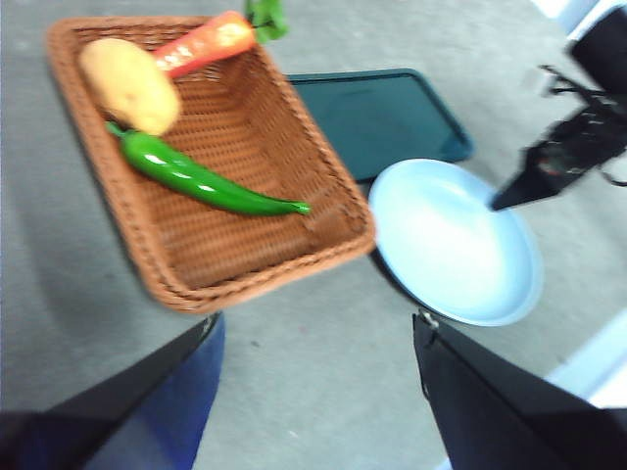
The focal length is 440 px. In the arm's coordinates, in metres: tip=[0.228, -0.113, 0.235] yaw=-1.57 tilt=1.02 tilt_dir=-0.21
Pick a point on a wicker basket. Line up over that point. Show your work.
Wicker basket: at (203, 258)
Going straight down, the gripper lands at: (220, 458)
Gap right in the image: about -0.034 m
Gap up in the image: about 0.143 m
Image right, in the arm's axes = (cos(yaw), sin(yaw)) = (cos(-1.57), sin(-1.57)) = (0.001, -1.000)
Image up, in the arm's axes = (-sin(yaw), cos(yaw)) = (1.000, 0.001)
Move = gap right * image right + gap up * image up = -0.034 * (0.001, -1.000) + 0.143 * (1.000, 0.001) = (0.143, 0.034) m
Goal = tip + move = (0.228, -0.113) + (0.143, 0.034) = (0.371, -0.079) m
Distance to move = sqrt(0.143^2 + 0.034^2) = 0.147 m
Lined up before moving (within 0.02 m)? 0.147 >= 0.02, so no
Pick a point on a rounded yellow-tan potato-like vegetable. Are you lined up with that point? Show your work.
Rounded yellow-tan potato-like vegetable: at (133, 90)
Going straight down, the gripper lands at: (220, 458)
Gap right in the image: about -0.111 m
Gap up in the image: about 0.249 m
Image right, in the arm's axes = (cos(yaw), sin(yaw)) = (cos(-1.57), sin(-1.57)) = (0.001, -1.000)
Image up, in the arm's axes = (-sin(yaw), cos(yaw)) = (1.000, 0.001)
Move = gap right * image right + gap up * image up = -0.111 * (0.001, -1.000) + 0.249 * (1.000, 0.001) = (0.249, 0.111) m
Goal = tip + move = (0.228, -0.113) + (0.249, 0.111) = (0.477, -0.002) m
Distance to move = sqrt(0.249^2 + 0.111^2) = 0.273 m
Lined up (within 0.02 m)? 0.273 >= 0.02, so no
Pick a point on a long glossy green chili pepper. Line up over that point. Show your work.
Long glossy green chili pepper: at (147, 152)
Going straight down, the gripper lands at: (220, 458)
Gap right in the image: about -0.092 m
Gap up in the image: about 0.209 m
Image right, in the arm's axes = (cos(yaw), sin(yaw)) = (cos(-1.57), sin(-1.57)) = (0.001, -1.000)
Image up, in the arm's axes = (-sin(yaw), cos(yaw)) = (1.000, 0.001)
Move = gap right * image right + gap up * image up = -0.092 * (0.001, -1.000) + 0.209 * (1.000, 0.001) = (0.209, 0.092) m
Goal = tip + move = (0.228, -0.113) + (0.209, 0.092) = (0.437, -0.021) m
Distance to move = sqrt(0.209^2 + 0.092^2) = 0.228 m
Lined up before moving (within 0.02 m)? 0.228 >= 0.02, so no
